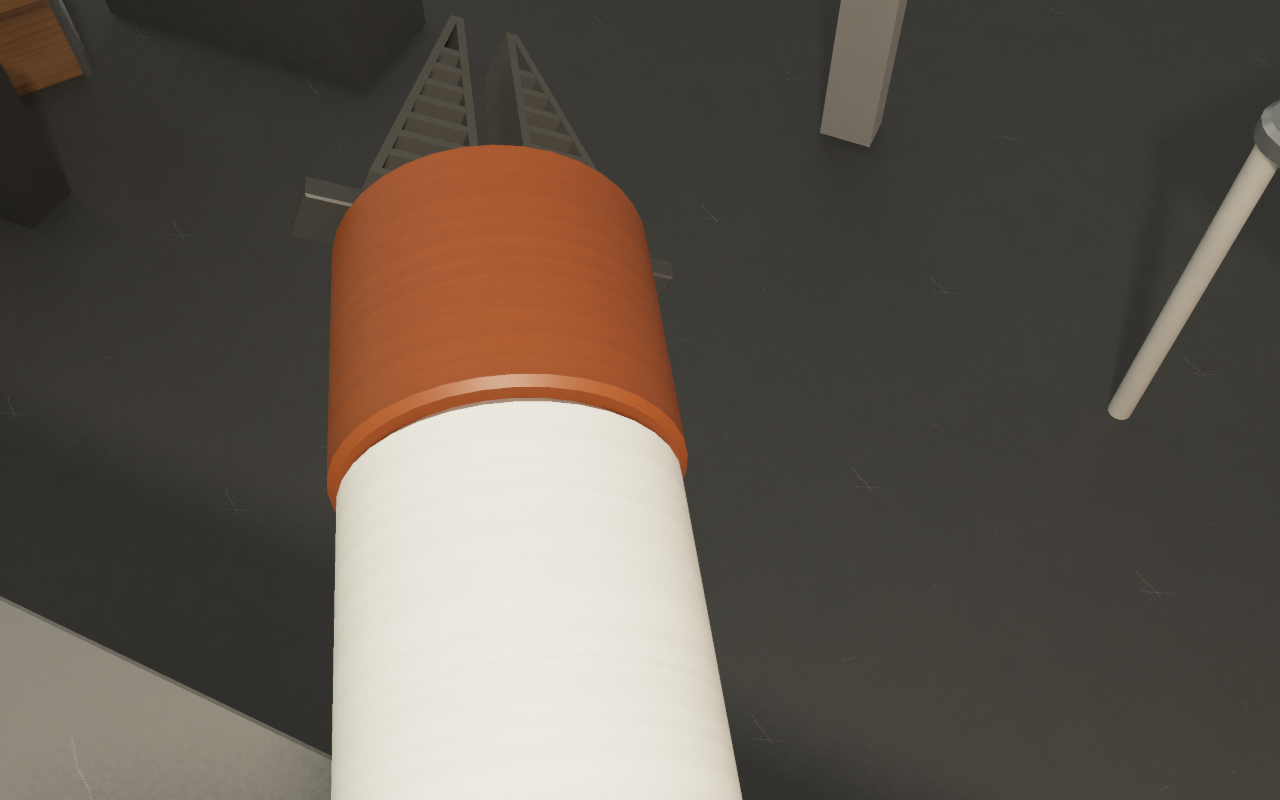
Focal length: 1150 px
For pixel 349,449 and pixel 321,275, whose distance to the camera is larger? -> Pixel 321,275.
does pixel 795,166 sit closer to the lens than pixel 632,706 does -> No.
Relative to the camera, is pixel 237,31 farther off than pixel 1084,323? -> Yes.
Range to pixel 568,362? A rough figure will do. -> 0.2 m.
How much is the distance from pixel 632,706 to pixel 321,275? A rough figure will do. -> 1.5 m.
